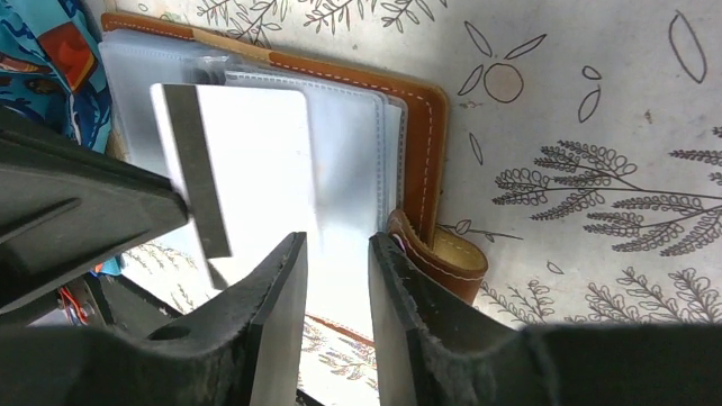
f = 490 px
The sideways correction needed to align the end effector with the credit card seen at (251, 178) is 3 cm to the left.
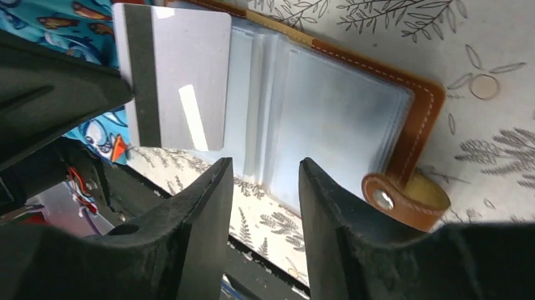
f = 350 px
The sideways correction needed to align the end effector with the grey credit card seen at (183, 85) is 4 cm to the left.
